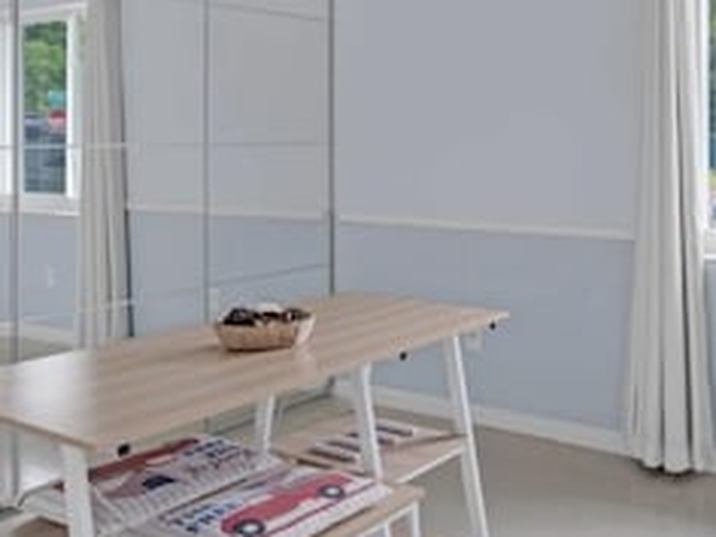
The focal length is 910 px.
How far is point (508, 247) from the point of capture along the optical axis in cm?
398

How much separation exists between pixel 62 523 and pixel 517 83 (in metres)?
2.50

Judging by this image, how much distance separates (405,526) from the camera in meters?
2.38

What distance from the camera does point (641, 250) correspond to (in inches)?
133

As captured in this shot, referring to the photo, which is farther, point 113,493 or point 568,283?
point 568,283

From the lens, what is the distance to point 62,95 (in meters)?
3.62

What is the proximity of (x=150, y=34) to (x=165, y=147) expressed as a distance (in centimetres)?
49

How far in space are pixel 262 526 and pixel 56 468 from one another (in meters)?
2.12

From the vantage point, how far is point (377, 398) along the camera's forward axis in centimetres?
454

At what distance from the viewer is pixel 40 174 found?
3563mm

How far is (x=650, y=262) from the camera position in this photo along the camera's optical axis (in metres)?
3.34

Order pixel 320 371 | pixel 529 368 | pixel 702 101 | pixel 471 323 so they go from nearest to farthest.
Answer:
1. pixel 320 371
2. pixel 471 323
3. pixel 702 101
4. pixel 529 368

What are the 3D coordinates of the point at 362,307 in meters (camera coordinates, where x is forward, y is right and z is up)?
(2.77, 0.03, -0.11)

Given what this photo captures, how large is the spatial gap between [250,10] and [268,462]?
2650mm

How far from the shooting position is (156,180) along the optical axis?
417 cm

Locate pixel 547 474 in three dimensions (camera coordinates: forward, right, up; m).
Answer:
(3.53, 0.74, -0.78)

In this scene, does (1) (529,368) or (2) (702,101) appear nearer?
(2) (702,101)

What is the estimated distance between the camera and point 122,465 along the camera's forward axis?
7.54ft

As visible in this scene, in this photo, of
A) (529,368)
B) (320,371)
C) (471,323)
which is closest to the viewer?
(320,371)

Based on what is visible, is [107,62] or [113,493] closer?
[113,493]

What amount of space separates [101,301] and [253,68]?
125cm

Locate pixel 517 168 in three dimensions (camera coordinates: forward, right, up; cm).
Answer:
(389, 70, 44)

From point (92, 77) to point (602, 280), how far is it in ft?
7.14
